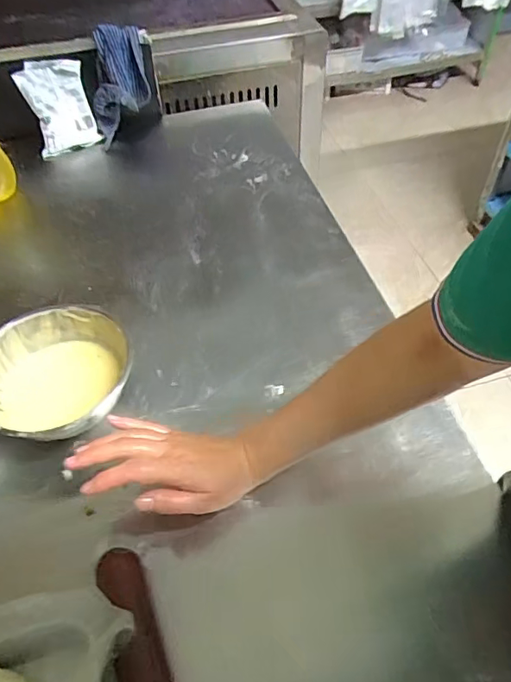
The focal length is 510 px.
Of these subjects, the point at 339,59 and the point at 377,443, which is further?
the point at 339,59

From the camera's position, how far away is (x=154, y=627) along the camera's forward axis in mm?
439

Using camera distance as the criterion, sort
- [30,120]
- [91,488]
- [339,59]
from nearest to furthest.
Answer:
1. [91,488]
2. [30,120]
3. [339,59]

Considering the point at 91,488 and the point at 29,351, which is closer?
the point at 91,488

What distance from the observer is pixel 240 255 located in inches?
29.08

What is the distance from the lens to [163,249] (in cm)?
73.6

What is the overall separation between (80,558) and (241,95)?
97.7cm

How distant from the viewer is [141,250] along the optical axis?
0.737 m

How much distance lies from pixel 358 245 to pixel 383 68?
1.161 m

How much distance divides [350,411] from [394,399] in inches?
1.48

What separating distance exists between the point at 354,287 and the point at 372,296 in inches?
1.14

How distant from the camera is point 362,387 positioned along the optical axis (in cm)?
43.2

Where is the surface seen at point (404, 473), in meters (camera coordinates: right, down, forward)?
(0.151, 0.134, 0.521)

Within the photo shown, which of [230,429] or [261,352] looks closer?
[230,429]

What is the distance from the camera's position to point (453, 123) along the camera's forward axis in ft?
8.043

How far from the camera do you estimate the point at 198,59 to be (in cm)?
102.6

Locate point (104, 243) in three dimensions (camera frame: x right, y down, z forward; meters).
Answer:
(-0.221, -0.141, 0.747)

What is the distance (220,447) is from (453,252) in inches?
71.66

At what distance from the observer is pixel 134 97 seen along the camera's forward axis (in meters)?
0.910

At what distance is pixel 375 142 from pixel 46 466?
2367mm

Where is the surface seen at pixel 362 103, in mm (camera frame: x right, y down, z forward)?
(548, -1213, 2620)

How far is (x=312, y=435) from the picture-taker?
45.3 centimetres

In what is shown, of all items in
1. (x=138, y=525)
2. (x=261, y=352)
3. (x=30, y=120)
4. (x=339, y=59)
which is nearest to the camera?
(x=138, y=525)
